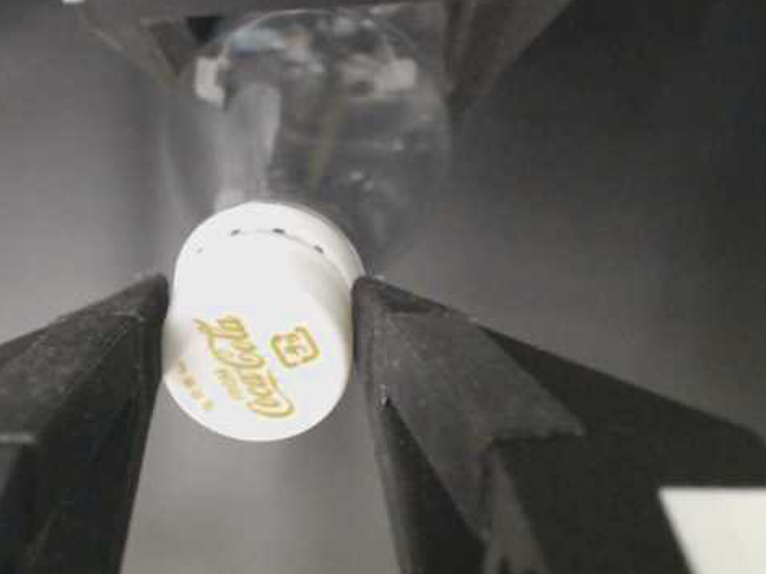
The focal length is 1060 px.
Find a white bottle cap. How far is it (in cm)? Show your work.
Pixel: (261, 322)
Edges: (246, 439), (276, 202)
Size in the image = sqrt((276 - 246)^2 + (439 - 202)^2) = 239 px
Actual size ≈ 3.7 cm
Distance = focal length * actual size / size in the image = 1060 * 3.7 / 239 = 16.4 cm
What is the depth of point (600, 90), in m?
0.326
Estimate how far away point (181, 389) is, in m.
0.157
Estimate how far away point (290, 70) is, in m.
0.208
